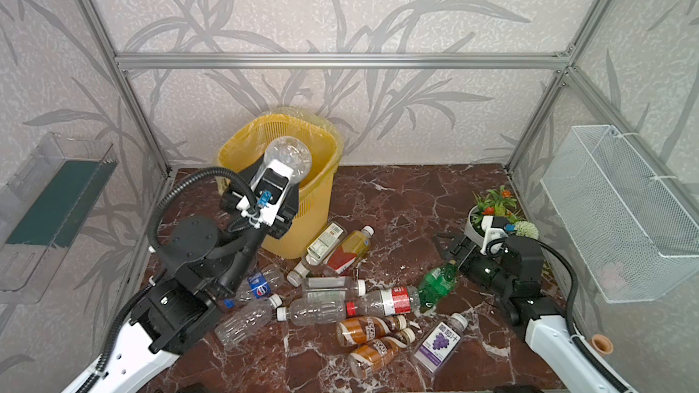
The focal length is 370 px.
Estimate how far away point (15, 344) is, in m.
0.68
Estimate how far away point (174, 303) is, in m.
0.44
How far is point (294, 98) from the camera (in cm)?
107.5
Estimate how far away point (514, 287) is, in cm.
64.2
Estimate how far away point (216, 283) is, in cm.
44.0
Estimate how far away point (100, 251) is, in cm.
93.5
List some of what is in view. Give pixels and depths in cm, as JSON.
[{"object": "white wire mesh basket", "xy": [639, 236], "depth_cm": 63.3}]
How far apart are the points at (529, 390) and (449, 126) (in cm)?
76.7
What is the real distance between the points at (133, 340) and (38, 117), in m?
0.57
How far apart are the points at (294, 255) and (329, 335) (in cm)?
22.9
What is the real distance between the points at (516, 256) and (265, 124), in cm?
64.5
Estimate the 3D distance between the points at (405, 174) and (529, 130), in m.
0.40
